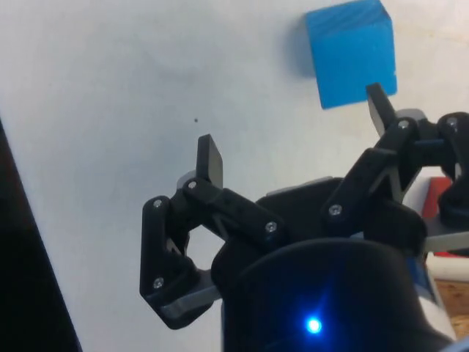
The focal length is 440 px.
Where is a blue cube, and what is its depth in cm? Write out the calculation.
Location: (350, 33)
Edges: (313, 60), (392, 45)
Span in the image = √((392 − 313)² + (60 − 45)²) = 80 px
True span ≈ 4.7 cm
Distance = focal length × true span / span in the image = 440 × 4.7 / 80 = 25.9 cm
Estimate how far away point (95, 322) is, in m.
0.56
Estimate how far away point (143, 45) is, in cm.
33.4
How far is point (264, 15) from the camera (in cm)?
31.3
